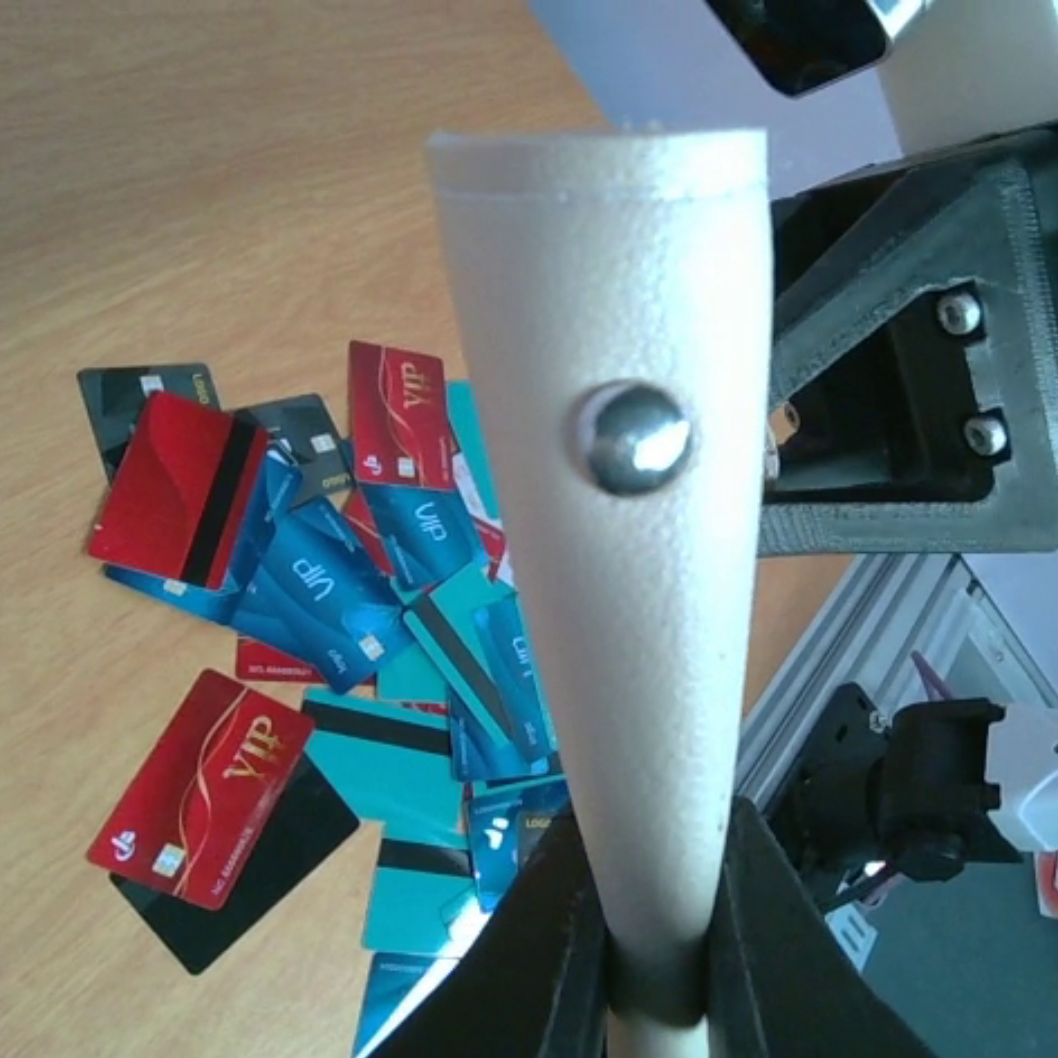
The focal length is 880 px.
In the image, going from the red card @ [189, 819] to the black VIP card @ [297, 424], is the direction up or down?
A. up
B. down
A
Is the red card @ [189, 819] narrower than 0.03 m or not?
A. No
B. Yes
A
